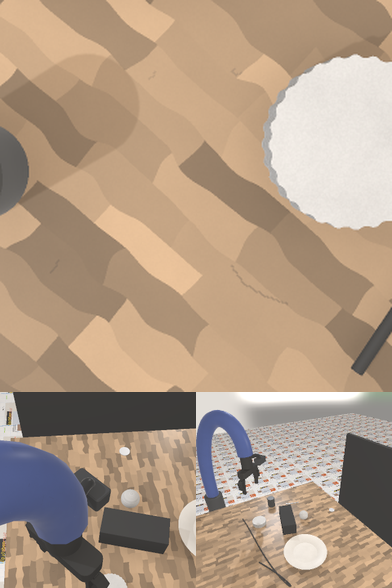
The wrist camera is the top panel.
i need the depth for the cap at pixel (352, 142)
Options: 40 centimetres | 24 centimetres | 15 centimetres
24 centimetres
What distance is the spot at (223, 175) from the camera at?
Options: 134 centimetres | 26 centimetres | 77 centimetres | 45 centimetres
26 centimetres
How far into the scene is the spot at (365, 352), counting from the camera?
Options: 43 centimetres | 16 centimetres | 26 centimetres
26 centimetres
